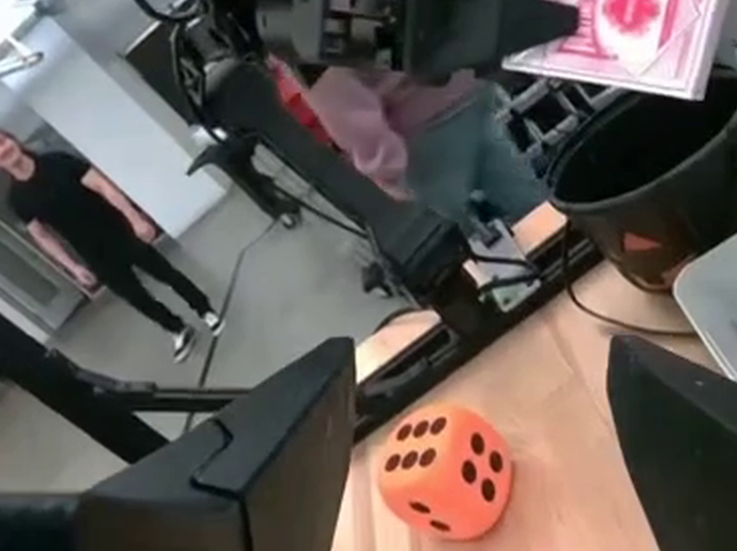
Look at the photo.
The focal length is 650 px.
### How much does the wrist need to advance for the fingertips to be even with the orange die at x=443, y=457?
Approximately 30.5 centimeters

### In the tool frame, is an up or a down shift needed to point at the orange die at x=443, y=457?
Down

